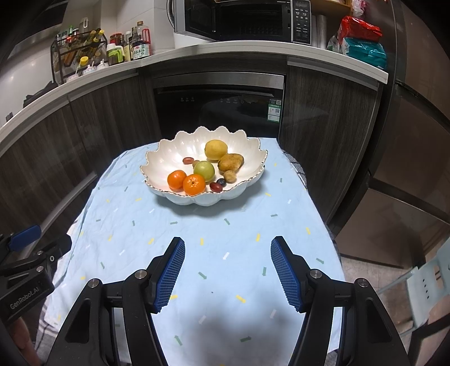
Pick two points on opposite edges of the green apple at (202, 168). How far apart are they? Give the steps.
True size: about 4.7 cm
Edge pixels: (196, 164), (213, 176)
Size in pixels = sqrt((213 - 196)^2 + (176 - 164)^2) = 21 px
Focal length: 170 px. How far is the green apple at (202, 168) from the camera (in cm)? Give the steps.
Distance = focal length * true size / size in pixels = 170 * 4.7 / 21 = 38.0 cm
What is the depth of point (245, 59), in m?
0.442
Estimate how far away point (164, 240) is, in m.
0.291
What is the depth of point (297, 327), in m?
0.170
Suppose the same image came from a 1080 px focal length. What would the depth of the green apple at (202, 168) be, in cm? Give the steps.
Distance = focal length * true size / size in pixels = 1080 * 4.7 / 21 = 241.7 cm
